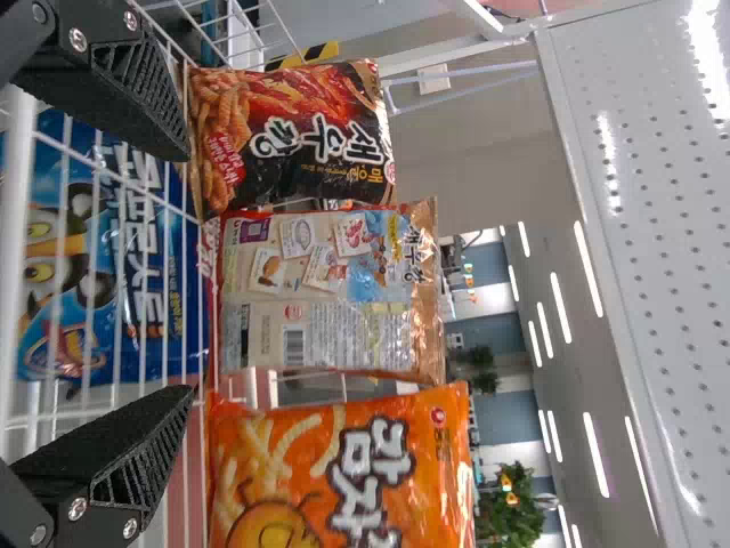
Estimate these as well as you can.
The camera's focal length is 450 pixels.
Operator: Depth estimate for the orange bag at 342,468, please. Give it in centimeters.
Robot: That's 35.0 cm.
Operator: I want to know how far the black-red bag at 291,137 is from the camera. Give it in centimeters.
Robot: 41.7 cm or so.
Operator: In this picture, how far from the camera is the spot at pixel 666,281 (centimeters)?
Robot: About 37.5 cm.
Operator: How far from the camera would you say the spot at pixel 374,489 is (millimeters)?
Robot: Around 346 mm.
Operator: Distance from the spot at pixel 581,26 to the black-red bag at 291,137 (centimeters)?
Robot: Somewhere around 31.7 cm.
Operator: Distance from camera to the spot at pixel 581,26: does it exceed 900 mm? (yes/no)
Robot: No
